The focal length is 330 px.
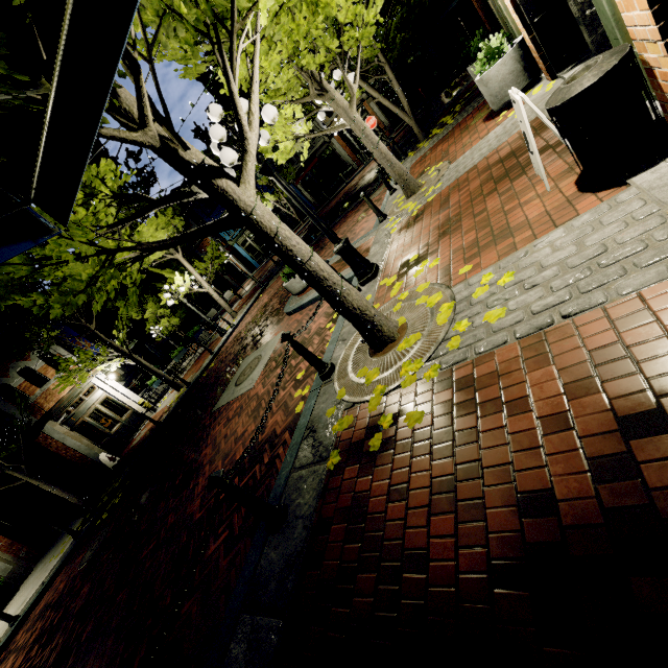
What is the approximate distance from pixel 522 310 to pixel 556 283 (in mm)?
328

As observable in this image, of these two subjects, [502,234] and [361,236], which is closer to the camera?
[502,234]

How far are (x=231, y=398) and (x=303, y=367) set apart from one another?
3146 millimetres

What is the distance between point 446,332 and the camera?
3342mm

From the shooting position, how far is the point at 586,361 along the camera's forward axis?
212 cm

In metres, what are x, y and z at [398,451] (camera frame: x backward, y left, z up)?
(-2.78, -0.53, -0.98)

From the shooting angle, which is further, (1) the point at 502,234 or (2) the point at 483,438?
(1) the point at 502,234

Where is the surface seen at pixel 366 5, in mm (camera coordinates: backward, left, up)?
(-10398, -1024, 10220)

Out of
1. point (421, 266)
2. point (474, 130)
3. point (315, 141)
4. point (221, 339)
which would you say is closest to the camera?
point (421, 266)

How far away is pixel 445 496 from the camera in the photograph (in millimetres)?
2199

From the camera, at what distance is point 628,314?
6.96 ft

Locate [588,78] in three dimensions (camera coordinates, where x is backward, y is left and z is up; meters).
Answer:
(-2.64, -2.01, 2.01)

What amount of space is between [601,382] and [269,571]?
2.93m

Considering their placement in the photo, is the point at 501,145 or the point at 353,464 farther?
the point at 501,145

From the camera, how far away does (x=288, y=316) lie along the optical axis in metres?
9.84

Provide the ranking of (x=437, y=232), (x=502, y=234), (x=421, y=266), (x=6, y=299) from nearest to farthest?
1. (x=6, y=299)
2. (x=502, y=234)
3. (x=421, y=266)
4. (x=437, y=232)

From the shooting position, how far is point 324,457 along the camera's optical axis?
11.3ft

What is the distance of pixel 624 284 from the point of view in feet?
7.38

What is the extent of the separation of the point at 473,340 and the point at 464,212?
299cm

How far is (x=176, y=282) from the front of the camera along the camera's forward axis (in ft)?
52.9

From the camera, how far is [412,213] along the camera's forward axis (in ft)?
23.5

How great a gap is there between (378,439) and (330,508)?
720 mm

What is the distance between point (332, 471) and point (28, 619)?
10.8 m
